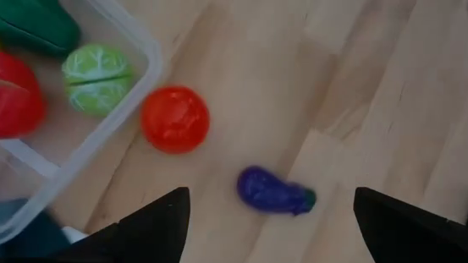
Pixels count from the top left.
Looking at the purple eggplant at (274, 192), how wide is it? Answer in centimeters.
3.0 cm, roughly.
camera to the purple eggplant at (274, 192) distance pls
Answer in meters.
Somewhere near 0.227 m.
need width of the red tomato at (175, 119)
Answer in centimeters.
Approximately 5.1 cm.
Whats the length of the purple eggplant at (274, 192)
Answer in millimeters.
70 mm end to end.
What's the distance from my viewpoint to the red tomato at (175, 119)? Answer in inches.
Approximately 8.0 in.
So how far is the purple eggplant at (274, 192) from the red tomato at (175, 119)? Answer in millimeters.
The distance is about 97 mm.
